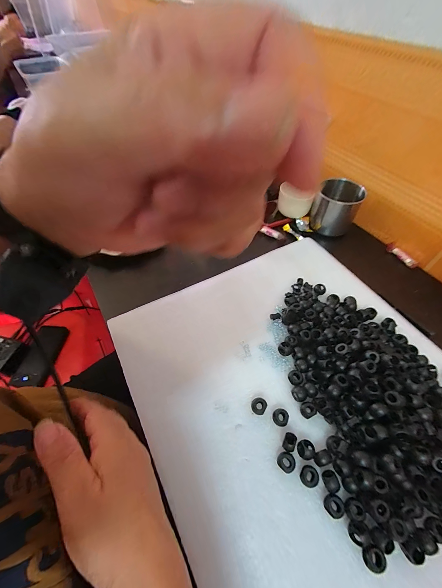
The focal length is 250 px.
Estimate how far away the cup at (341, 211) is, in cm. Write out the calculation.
Edge pixels: (349, 180), (320, 235)
Physical span: about 11.8 cm
Apparent span = sqrt((349 - 320)^2 + (235 - 180)^2) = 62 px
Depth = focal length * physical span / apparent span = 250 * 11.8 / 62 = 47.6 cm
